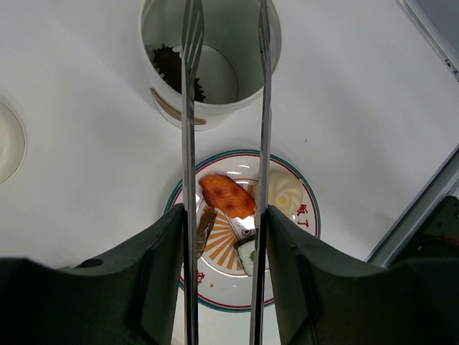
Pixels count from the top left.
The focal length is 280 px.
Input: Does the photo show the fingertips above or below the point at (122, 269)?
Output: above
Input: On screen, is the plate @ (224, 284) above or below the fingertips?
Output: below
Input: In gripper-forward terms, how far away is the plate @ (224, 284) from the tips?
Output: 41 millimeters
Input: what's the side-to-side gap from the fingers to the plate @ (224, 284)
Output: 6 millimeters left
